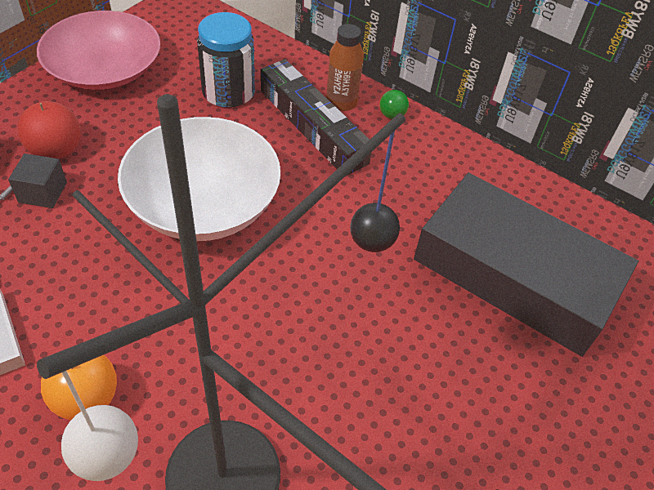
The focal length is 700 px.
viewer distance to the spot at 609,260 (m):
0.76
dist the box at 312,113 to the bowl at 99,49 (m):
0.35
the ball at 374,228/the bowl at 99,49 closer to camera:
ball
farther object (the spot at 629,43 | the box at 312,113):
spot at 629,43
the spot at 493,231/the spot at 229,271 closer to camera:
spot at 229,271
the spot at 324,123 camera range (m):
0.89
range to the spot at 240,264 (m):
0.42
